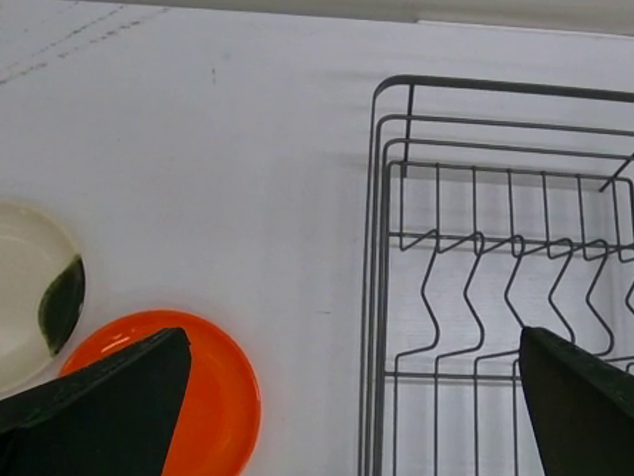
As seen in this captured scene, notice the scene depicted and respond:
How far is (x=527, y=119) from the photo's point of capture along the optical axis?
49.4cm

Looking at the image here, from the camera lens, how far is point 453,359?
0.429 m

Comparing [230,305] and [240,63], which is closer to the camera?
[230,305]

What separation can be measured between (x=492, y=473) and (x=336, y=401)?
131 millimetres

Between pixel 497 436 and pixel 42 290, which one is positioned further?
pixel 42 290

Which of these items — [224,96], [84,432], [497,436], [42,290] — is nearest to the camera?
[84,432]

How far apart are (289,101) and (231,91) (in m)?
0.051

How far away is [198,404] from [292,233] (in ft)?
0.499

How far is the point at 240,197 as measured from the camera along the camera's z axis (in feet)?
1.552

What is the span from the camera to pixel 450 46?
0.516 metres

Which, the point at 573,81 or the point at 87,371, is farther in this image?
the point at 573,81

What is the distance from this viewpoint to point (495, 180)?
0.476 meters

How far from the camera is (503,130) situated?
0.490m

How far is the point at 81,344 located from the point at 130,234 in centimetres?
9.4

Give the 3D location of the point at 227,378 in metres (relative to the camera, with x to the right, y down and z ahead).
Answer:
(-0.067, 0.106, 0.421)

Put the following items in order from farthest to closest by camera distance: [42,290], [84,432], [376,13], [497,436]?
[376,13], [42,290], [497,436], [84,432]

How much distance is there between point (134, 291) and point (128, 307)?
0.013m

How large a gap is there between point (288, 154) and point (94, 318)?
20.3 cm

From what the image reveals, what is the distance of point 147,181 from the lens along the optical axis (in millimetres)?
478

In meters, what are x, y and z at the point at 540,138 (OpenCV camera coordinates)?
(0.200, -0.089, 0.488)

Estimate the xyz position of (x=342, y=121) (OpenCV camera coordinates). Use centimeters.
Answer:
(2.3, -10.0, 49.4)

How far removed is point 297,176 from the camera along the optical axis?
0.479 meters

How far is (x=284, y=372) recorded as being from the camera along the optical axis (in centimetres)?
42.9
